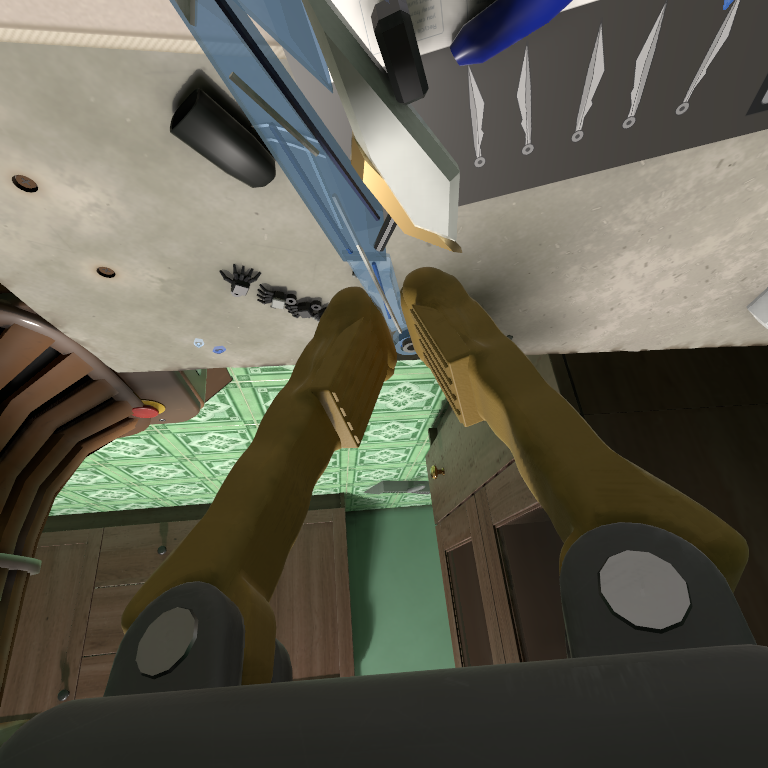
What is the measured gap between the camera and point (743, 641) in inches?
1.78

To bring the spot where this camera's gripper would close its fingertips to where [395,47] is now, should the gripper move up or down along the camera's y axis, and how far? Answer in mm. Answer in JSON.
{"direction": "up", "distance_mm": 26}

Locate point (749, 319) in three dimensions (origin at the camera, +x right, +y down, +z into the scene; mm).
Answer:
(271, -48, 328)

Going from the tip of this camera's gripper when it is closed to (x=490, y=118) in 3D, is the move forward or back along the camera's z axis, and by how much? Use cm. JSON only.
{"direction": "forward", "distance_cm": 2.8}

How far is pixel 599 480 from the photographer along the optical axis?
0.065m

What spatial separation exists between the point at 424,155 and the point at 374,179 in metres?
0.010

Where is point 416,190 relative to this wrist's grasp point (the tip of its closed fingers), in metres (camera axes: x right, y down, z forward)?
(0.002, -0.015, -0.054)

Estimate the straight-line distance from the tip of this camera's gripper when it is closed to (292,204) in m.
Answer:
0.095

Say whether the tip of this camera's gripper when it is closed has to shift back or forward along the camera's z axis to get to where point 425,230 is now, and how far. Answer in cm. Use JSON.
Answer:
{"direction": "back", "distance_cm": 4.2}

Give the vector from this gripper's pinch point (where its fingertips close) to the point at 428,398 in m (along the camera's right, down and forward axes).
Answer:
(0.109, 0.057, 0.998)

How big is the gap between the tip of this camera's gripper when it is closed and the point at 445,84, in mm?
84

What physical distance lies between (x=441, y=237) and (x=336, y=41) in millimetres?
44

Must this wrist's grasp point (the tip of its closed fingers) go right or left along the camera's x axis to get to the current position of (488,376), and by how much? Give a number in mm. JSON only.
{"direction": "right", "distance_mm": 17}

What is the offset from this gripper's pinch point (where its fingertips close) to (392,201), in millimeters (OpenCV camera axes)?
(-3, -15, -50)

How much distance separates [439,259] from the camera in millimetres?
236

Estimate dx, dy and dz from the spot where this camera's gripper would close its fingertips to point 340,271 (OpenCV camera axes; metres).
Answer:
(-0.028, -0.040, 0.103)

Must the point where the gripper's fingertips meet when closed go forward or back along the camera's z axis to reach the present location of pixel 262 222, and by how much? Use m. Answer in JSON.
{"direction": "forward", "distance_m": 0.068}

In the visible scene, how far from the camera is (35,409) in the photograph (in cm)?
46.4

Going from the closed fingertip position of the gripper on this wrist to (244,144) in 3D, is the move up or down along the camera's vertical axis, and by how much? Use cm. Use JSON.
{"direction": "up", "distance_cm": 6.5}
